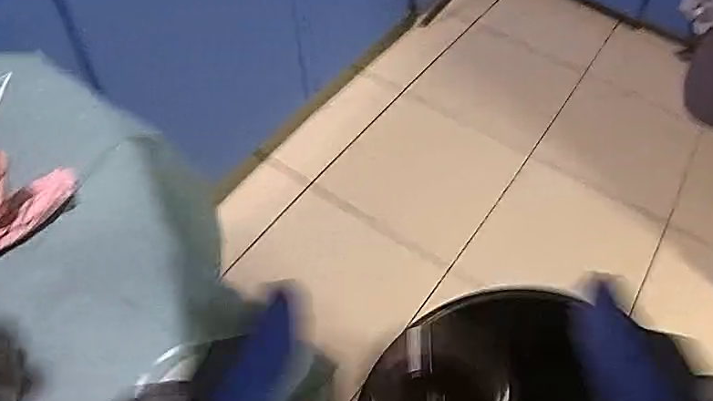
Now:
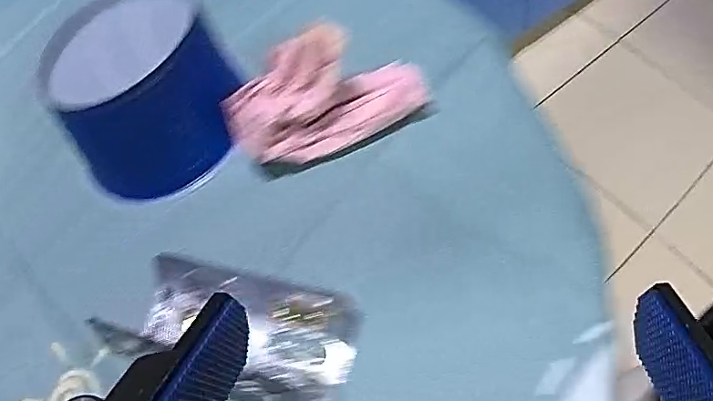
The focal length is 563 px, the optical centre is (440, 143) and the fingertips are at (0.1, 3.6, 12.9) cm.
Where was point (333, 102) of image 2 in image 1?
[12, 205]
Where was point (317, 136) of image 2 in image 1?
[4, 231]
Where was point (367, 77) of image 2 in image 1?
[38, 182]
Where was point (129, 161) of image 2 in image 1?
out of view
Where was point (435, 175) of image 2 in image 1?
[81, 250]
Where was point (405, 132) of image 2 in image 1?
[60, 221]
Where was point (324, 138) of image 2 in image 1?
[8, 232]
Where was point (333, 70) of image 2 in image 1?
[4, 182]
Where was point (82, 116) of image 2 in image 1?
out of view
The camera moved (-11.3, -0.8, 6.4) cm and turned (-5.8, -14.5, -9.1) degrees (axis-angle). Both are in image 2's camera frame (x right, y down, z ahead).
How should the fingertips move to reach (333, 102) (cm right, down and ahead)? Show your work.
In image 1: (12, 205)
Lens distortion: too large to triangulate
Depth by eye ≈ 20.3 cm
Right of the camera = (x - centre x) × depth / focal length = (333 - 440) × 20.3 / 563 = -3.9 cm
Down from the camera = (y - centre y) × depth / focal length = (102 - 143) × 20.3 / 563 = -1.5 cm
From the fingertips = (right, down, depth) - fingertips = (-3.9, -1.5, 20.3) - (0.1, 3.6, 12.9) = (-4.0, -5.1, 7.4) cm
If I closed now, would that point be between the fingertips? no
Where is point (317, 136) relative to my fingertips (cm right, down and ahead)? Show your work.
In image 1: (4, 231)
Lens distortion: too large to triangulate
Depth by eye ≈ 20.2 cm
Right of the camera = (x - centre x) × depth / focal length = (317 - 440) × 20.2 / 563 = -4.4 cm
Down from the camera = (y - centre y) × depth / focal length = (136 - 143) × 20.2 / 563 = -0.3 cm
From the fingertips = (right, down, depth) - fingertips = (-4.4, -0.3, 20.2) - (0.1, 3.6, 12.9) = (-4.5, -3.9, 7.3) cm
If I closed now, would that point be between the fingertips? no
